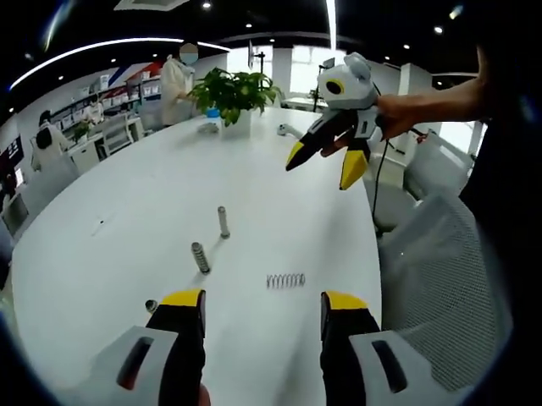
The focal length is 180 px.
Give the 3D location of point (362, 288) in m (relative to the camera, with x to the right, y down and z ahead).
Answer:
(0.140, 0.115, 0.217)

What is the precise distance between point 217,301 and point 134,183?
0.452 metres

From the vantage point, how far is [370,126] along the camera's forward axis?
0.177 m

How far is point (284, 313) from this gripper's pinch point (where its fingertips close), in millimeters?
108

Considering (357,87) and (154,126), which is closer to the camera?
(357,87)

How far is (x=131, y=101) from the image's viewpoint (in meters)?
2.920

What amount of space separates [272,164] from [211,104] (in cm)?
43.3

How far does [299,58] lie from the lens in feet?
12.131

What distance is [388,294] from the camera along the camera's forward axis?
0.706 ft

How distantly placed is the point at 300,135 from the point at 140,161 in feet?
2.262

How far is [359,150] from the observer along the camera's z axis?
17.3 centimetres

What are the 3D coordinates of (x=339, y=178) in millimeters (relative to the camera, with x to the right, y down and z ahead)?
(204, -89, 469)

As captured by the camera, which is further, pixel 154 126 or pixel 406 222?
pixel 154 126

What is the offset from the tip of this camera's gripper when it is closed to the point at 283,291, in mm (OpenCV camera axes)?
(19, 49, 105)

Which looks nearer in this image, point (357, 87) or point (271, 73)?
point (357, 87)

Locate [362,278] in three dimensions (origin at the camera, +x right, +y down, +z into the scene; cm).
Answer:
(14.7, 10.4, 23.0)

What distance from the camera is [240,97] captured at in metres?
0.611

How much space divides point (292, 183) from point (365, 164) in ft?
0.885

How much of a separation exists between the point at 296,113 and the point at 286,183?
51.57 inches

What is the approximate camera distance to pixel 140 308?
0.176m

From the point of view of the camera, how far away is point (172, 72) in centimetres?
98.9

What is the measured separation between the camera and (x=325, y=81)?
188 mm

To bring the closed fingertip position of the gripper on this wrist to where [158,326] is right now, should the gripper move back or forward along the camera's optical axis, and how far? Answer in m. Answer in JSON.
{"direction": "back", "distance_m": 0.062}

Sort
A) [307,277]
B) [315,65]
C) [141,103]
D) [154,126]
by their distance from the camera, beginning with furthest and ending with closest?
[315,65] → [141,103] → [154,126] → [307,277]

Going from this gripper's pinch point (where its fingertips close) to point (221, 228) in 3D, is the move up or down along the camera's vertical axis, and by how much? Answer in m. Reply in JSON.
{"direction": "up", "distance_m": 0.029}

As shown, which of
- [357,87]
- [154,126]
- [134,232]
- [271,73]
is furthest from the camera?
[271,73]

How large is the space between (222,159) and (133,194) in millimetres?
297
